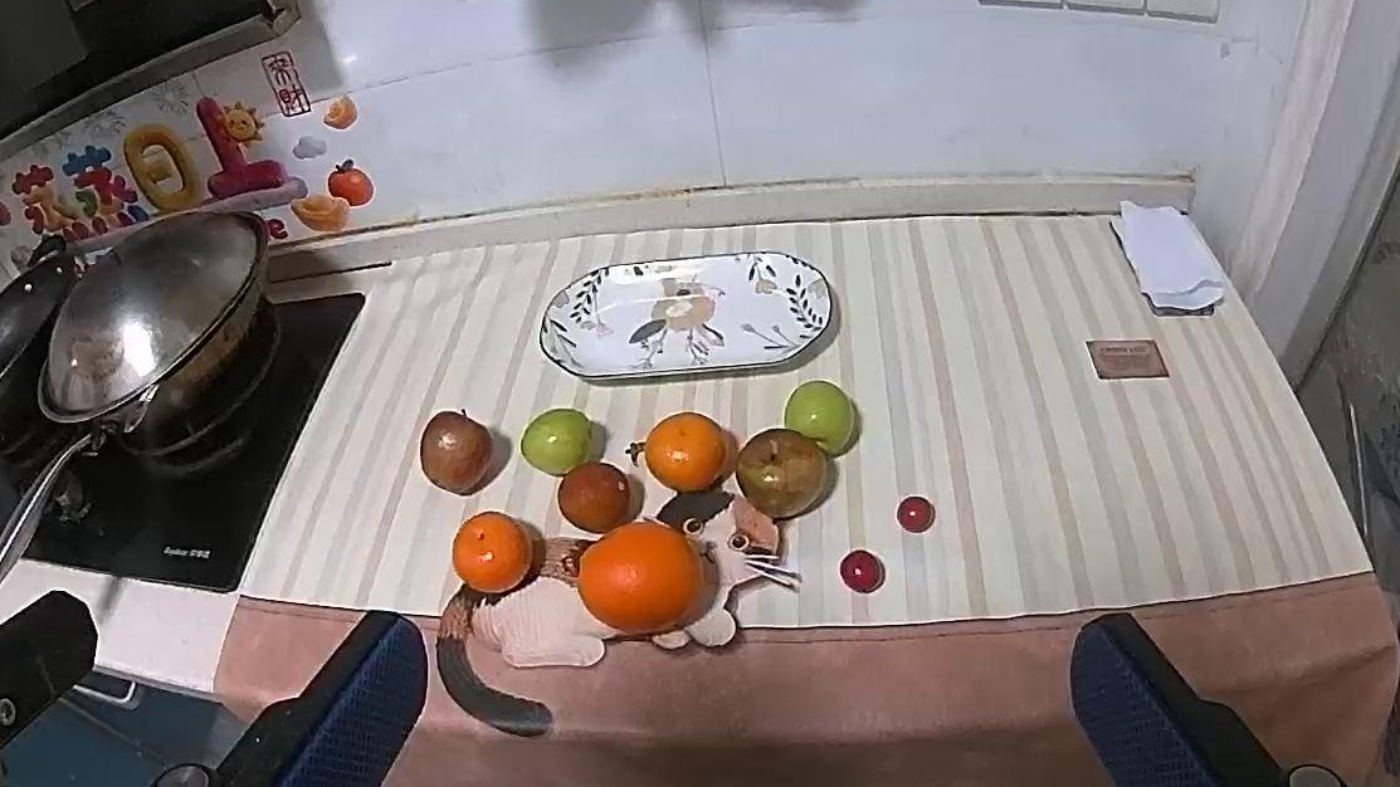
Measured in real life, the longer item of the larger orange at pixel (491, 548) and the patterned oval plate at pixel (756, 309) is the patterned oval plate.
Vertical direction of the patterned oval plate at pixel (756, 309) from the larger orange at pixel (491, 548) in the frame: up
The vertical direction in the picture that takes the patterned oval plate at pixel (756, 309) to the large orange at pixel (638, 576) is down.
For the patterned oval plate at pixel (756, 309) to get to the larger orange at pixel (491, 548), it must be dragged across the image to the left.
